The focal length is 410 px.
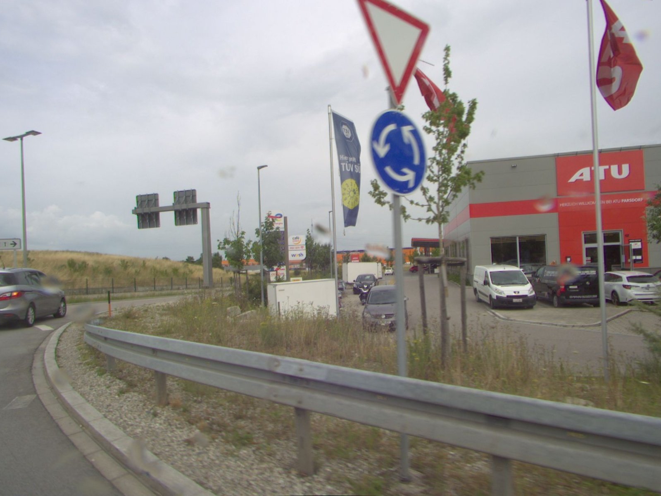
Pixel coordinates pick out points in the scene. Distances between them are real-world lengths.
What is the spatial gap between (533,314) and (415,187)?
54.0 feet

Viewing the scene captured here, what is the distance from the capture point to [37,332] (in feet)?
32.3

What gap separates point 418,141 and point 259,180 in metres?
21.3

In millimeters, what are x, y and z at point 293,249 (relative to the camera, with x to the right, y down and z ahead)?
(-2902, 147, 31762)

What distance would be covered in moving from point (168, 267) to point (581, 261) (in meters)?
57.9

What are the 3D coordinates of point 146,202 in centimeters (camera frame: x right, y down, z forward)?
(-1698, -407, 3731)

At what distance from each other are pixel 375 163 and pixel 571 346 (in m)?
11.9

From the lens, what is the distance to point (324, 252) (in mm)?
47843

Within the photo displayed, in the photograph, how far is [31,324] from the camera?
37.1 feet

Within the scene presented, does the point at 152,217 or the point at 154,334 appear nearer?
the point at 154,334

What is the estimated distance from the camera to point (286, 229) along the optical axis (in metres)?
31.8

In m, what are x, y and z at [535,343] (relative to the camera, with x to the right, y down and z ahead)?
(6.25, 2.79, 12.43)

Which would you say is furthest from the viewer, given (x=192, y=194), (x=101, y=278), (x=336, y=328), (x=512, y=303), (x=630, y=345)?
(x=101, y=278)

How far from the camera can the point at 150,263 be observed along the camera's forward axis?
63.6m

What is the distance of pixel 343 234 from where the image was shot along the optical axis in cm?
1456

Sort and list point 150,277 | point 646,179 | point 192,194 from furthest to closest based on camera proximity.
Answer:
point 150,277 > point 192,194 > point 646,179

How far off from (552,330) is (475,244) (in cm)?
1693

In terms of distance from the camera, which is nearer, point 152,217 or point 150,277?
point 152,217

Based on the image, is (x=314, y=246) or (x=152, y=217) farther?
(x=314, y=246)

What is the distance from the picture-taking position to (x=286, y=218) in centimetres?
3179

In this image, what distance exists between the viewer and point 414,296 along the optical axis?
91.2 feet

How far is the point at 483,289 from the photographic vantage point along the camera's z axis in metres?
20.7

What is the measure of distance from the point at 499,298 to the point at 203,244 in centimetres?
2505
